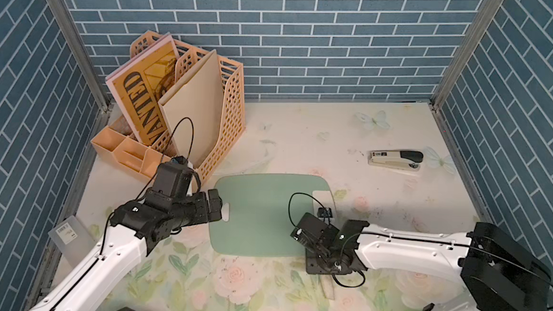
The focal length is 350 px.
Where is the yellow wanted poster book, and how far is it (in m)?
(137, 85), 0.924 m
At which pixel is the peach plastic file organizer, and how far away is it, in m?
(148, 38), 1.048 m
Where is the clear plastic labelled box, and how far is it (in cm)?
(65, 235), 89.3 cm
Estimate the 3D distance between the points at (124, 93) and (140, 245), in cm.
48.5
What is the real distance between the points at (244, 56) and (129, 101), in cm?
39.3
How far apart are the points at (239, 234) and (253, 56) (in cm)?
55.0
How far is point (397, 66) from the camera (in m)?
1.168
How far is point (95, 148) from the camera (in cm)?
101.3
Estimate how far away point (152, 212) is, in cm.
57.8
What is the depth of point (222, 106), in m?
0.944
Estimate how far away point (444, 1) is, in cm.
99.2
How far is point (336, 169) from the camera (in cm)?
106.0
